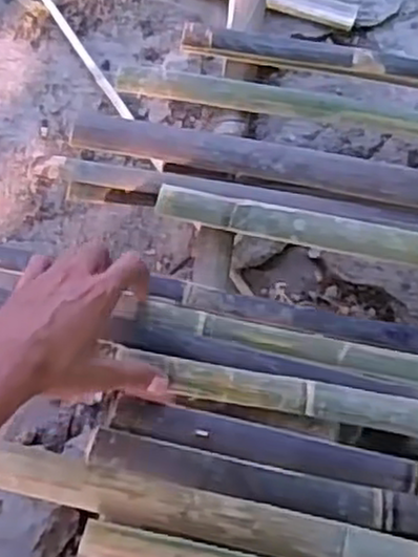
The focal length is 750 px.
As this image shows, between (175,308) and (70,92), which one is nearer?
(175,308)

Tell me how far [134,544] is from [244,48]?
448mm

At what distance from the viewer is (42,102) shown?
84.5cm

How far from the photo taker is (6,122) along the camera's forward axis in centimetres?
83.5

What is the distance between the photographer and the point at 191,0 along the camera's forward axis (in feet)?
2.935

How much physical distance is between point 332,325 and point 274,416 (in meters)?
0.088

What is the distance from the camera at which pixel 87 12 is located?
901 mm

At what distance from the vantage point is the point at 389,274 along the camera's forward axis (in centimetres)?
72.2

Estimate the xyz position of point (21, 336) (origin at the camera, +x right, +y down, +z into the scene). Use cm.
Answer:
(-12.5, 3.7, 51.3)

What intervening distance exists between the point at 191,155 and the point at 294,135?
16.9 cm

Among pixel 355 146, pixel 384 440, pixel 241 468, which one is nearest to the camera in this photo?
pixel 241 468

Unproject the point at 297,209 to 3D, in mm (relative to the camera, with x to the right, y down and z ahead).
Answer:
(77, -60, 653)

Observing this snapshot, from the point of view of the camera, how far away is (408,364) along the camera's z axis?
61.7cm

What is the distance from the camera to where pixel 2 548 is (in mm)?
615

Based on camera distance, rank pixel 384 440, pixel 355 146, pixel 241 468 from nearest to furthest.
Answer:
pixel 241 468 → pixel 384 440 → pixel 355 146

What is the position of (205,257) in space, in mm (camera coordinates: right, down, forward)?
(-3, -19, 661)

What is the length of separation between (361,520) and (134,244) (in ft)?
1.110

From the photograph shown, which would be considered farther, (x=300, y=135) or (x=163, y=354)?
(x=300, y=135)

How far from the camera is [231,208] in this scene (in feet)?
2.140

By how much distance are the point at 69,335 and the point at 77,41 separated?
47.8 centimetres

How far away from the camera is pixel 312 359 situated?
61.6 cm

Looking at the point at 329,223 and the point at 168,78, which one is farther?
the point at 168,78

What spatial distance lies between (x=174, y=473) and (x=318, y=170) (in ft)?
0.914
